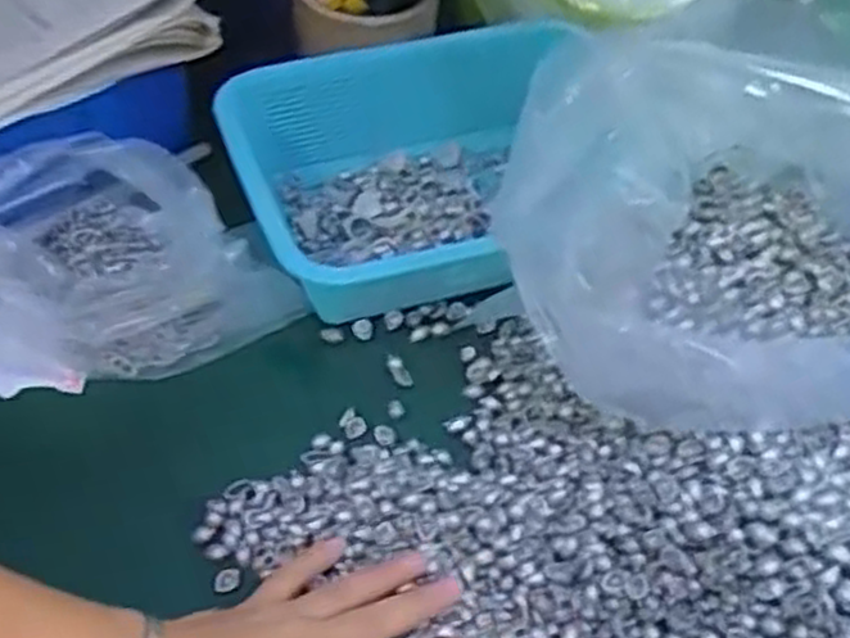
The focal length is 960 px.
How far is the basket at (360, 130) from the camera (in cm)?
63.2
